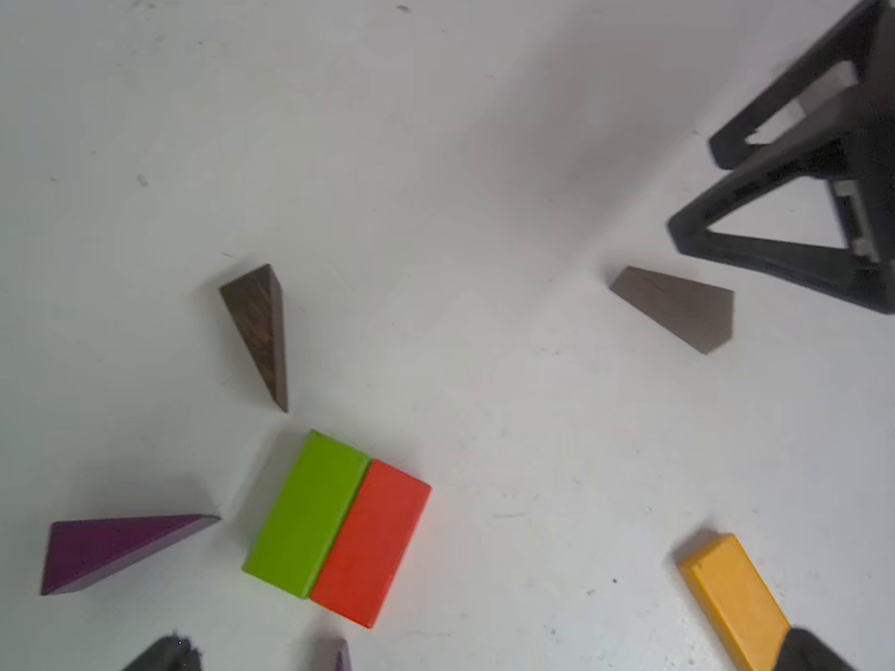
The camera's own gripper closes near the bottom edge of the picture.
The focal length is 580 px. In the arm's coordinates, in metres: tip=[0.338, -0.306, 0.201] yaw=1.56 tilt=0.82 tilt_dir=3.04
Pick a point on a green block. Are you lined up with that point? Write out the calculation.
Green block: at (297, 537)
Where the gripper would land if lowered vertically: (446, 594)
Error right in the image ≈ -0.064 m
Error up in the image ≈ 0.022 m
Image right, in the arm's axes = (cos(yaw), sin(yaw)) = (cos(1.56), sin(1.56)) = (0.011, 1.000)
Image up, in the arm's axes = (-sin(yaw), cos(yaw)) = (-1.000, 0.011)
Move = error right × image right + error up × image up = -0.064 × (0.011, 1.000) + 0.022 × (-1.000, 0.011) = (-0.023, -0.064) m
Goal = tip + move = (0.338, -0.306) + (-0.023, -0.064) = (0.315, -0.370) m
Length of the move = √((-0.023)² + (-0.064)²) = 0.068 m
Lined up (within 0.02 m)? 0.068 ≥ 0.02, so no
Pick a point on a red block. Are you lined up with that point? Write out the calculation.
Red block: at (384, 515)
Where the gripper would land if lowered vertically: (446, 594)
Error right in the image ≈ -0.028 m
Error up in the image ≈ 0.032 m
Image right, in the arm's axes = (cos(yaw), sin(yaw)) = (cos(1.56), sin(1.56)) = (0.011, 1.000)
Image up, in the arm's axes = (-sin(yaw), cos(yaw)) = (-1.000, 0.011)
Move = error right × image right + error up × image up = -0.028 × (0.011, 1.000) + 0.032 × (-1.000, 0.011) = (-0.032, -0.028) m
Goal = tip + move = (0.338, -0.306) + (-0.032, -0.028) = (0.306, -0.334) m
Length of the move = √((-0.032)² + (-0.028)²) = 0.043 m
Lined up (within 0.02 m)? 0.043 ≥ 0.02, so no
